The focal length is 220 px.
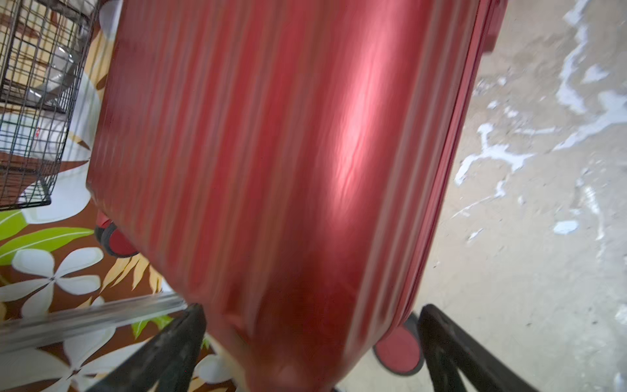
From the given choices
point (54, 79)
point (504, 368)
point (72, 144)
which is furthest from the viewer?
point (72, 144)

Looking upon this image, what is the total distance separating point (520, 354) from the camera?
21.8 cm

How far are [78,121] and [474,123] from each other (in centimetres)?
60.4

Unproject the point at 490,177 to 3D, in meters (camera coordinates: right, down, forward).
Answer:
(0.203, -0.017, 0.249)

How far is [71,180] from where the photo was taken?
15.36 inches

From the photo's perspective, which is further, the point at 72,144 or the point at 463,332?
the point at 72,144

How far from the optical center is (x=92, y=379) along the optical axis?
392 mm

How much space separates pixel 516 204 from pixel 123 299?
2.498 feet

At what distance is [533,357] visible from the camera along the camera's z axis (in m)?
0.213

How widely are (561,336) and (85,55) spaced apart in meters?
0.587

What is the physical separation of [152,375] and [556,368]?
0.325 metres

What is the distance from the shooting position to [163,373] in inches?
2.77

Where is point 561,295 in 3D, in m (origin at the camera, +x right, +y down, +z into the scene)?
(0.238, 0.090, 0.208)

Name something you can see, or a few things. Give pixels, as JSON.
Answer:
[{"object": "red-and-black wheel", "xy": [400, 350]}]

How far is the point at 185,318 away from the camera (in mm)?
83

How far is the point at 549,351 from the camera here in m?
0.208

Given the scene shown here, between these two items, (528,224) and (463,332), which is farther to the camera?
(528,224)

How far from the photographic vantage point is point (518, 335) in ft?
0.724
